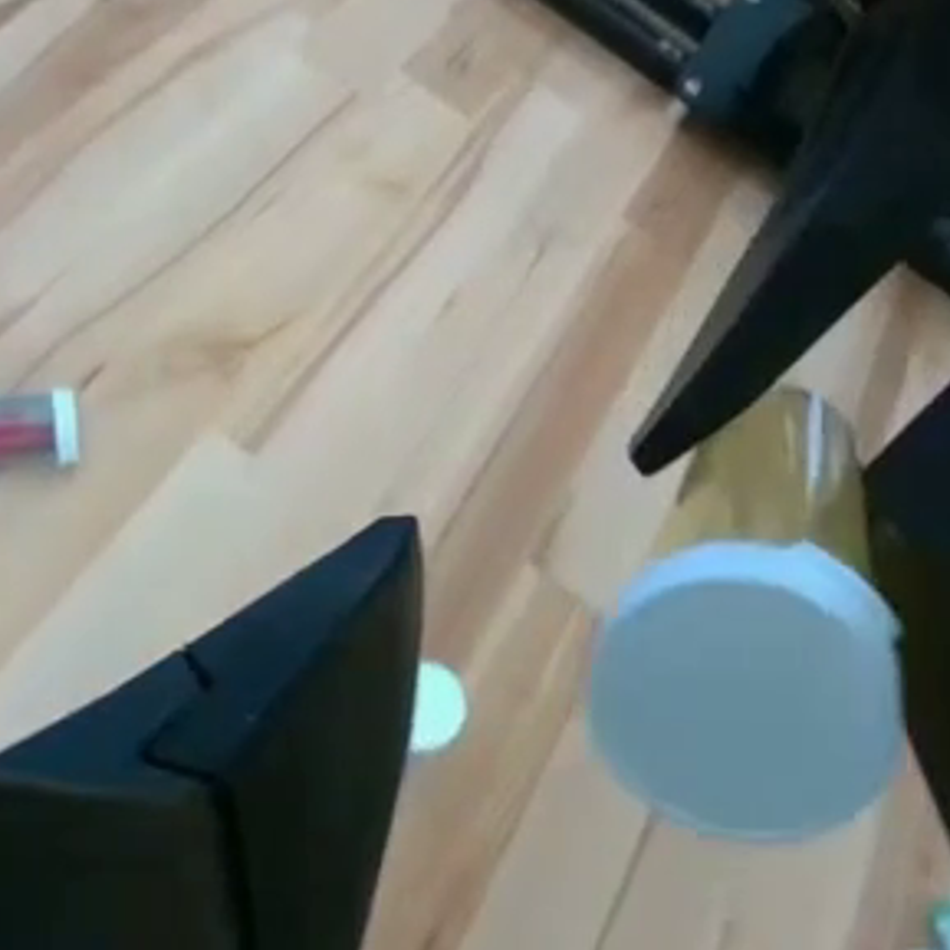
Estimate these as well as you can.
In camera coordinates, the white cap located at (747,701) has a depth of 8.7cm.
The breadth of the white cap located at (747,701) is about 2.5cm.
